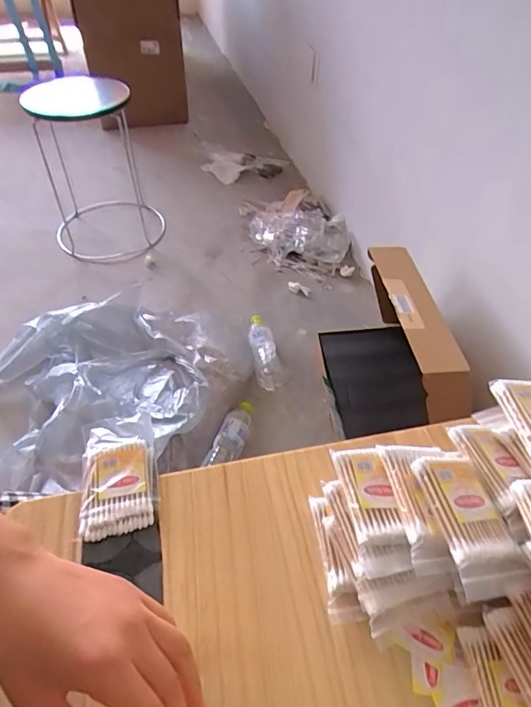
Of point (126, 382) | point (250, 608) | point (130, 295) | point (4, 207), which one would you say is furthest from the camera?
point (4, 207)

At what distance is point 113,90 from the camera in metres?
1.321

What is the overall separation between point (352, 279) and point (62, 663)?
1276mm

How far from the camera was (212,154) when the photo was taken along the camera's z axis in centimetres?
196.5

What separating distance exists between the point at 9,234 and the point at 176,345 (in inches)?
36.88

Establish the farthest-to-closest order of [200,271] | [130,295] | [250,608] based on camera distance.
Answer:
[200,271] → [130,295] → [250,608]

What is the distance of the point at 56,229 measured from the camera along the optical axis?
1.577m

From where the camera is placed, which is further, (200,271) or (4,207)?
(4,207)

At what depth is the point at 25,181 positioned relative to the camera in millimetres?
1674

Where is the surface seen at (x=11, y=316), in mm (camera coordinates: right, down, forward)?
(-740, -109, 1369)

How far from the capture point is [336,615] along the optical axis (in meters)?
0.344

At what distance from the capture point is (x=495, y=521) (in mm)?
318

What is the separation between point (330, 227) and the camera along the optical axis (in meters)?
1.451

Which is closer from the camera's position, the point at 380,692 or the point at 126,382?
the point at 380,692

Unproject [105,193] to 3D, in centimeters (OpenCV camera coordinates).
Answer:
(-58.0, -58.2, 170.5)

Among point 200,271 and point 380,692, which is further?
point 200,271

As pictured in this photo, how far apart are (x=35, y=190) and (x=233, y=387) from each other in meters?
1.150

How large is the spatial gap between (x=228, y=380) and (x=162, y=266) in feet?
1.902

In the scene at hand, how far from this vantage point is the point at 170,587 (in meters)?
0.361

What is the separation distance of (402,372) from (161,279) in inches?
30.85

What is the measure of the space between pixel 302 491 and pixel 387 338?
2.616ft

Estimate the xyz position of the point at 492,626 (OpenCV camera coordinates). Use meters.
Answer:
(0.153, 0.185, 0.318)

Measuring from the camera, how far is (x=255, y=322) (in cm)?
125.1
